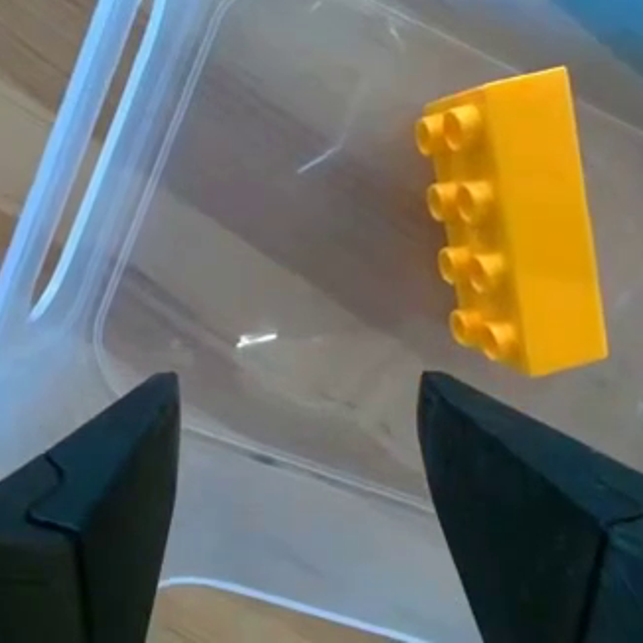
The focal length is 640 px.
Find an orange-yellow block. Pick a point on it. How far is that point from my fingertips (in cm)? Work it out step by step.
Where the fingertips would meet: at (305, 399), depth ≈ 10.9 cm
Orange-yellow block: at (498, 139), depth ≈ 13.1 cm
Forward = object depth − fingertip depth = 13.1 − 10.9 = 2.2 cm
Right of the fingertips ≈ 4.2 cm
Down from the fingertips ≈ -5.0 cm
Straight-line distance = √(forward² + right² + down²) = √(2.2² + 4.2² + (-5.0)²) = 6.9 cm
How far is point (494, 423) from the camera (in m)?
0.084
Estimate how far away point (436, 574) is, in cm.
18.7
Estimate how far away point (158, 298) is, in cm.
16.5
